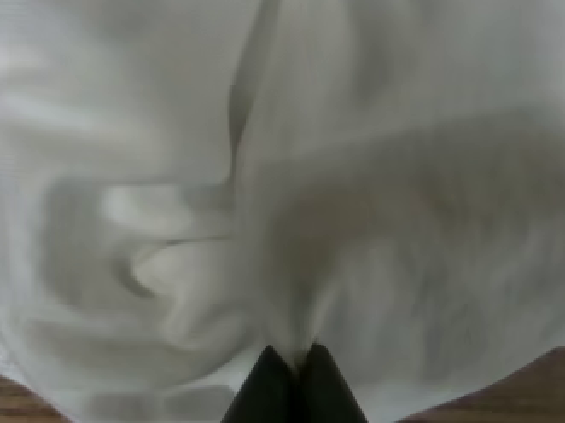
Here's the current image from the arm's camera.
### Straight-line distance, the spot at (11, 372) to the spot at (374, 306)?
A: 7 cm B: 14 cm
A

### Please report the distance between the lens and the spot at (374, 306).
A: 12 cm B: 7 cm
A

### is the spot at (181, 352) closer than 26 cm to the camera
A: No B: Yes
B

### I need the actual distance from the spot at (87, 108) to the spot at (125, 212), not the on-screen one. Use centimeters. A rough figure will do.
2 cm.

### What is the Euclidean distance between the spot at (545, 215) and the spot at (400, 179), in centimeters? A rough figure will do.
4 cm.

### How far back from the lens is the spot at (545, 215)?
A: 13 cm B: 7 cm
A

